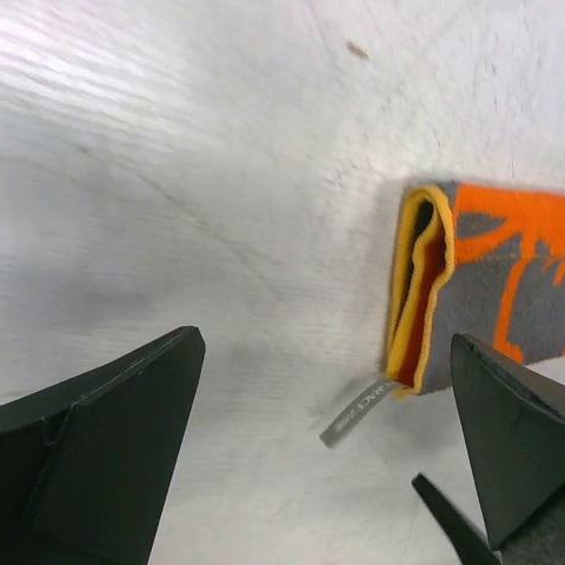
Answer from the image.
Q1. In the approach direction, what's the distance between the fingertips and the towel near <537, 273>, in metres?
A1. 0.120m

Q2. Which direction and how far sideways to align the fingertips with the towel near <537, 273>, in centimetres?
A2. 13.3cm right

